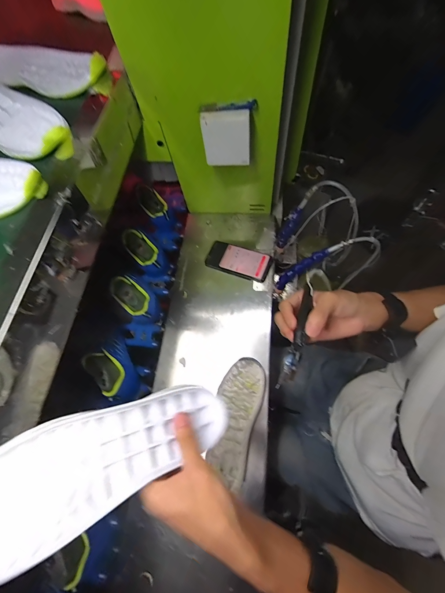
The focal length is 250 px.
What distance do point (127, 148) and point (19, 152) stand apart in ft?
0.72

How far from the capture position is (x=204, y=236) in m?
0.69

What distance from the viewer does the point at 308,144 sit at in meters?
1.15

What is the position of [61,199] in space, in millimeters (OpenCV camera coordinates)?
(-197, -119, 309)

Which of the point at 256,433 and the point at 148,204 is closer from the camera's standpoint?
the point at 256,433

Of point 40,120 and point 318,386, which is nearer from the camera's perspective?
point 40,120

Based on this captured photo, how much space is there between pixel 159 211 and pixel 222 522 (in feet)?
2.15

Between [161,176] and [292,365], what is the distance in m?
0.57

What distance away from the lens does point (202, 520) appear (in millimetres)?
228

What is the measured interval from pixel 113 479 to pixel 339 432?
1.526 feet

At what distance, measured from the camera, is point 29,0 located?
0.57 meters

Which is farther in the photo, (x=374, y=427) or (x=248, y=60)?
(x=248, y=60)

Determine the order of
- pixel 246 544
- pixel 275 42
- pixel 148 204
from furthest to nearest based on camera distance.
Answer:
pixel 148 204, pixel 275 42, pixel 246 544

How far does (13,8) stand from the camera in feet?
1.92

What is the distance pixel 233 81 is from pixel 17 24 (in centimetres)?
53.5

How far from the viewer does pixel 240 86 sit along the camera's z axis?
641mm

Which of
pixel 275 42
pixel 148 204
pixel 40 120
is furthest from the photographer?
pixel 148 204

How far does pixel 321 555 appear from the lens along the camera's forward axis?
27.4 cm

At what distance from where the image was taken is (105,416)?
0.25m

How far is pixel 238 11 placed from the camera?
491 millimetres

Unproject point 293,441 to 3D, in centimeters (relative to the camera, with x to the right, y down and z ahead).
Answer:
(16.5, 33.6, 58.7)

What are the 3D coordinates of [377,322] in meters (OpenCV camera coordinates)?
(0.223, 0.038, 0.364)

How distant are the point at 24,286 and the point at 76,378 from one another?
36.7 cm
